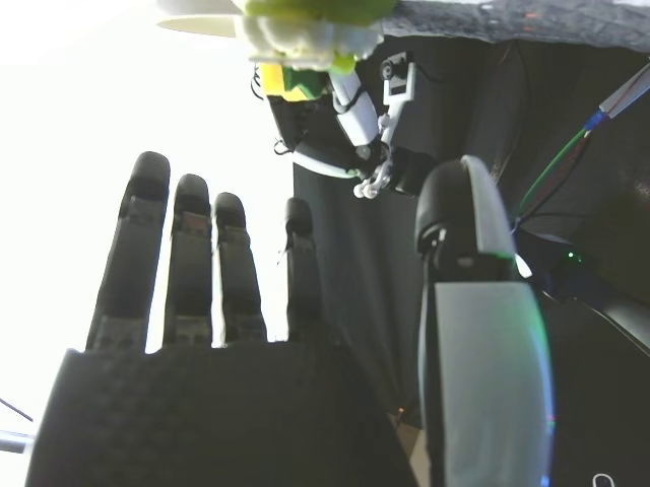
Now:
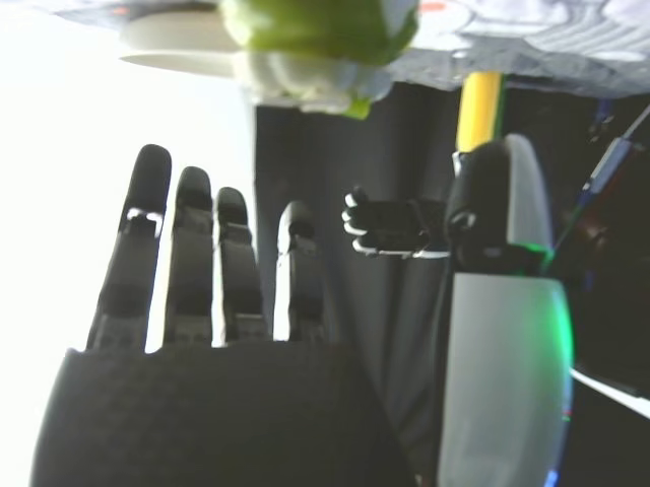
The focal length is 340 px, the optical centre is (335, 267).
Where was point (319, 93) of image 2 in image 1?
[303, 52]
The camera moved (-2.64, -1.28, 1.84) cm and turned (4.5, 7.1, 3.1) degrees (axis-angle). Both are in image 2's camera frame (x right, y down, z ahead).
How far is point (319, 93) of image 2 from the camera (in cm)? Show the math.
Same point in image 1: (303, 52)
Lens distortion: small
Without the rotation = (303, 52) rotated by (-4.5, -7.1, -3.1) degrees = (251, 87)
Disparity in x = 251 - 319 = -68 px
Pixels from centre = 251 - 335 = -84 px
Depth = (focal length × move right - pixels from centre × move ahead) / disparity = (340 × (-2.64) - (-84) × 1.84) / (-68) = (-897.6 - (-154.56)) / (-68) = -743.04 / (-68) = 10.9 cm
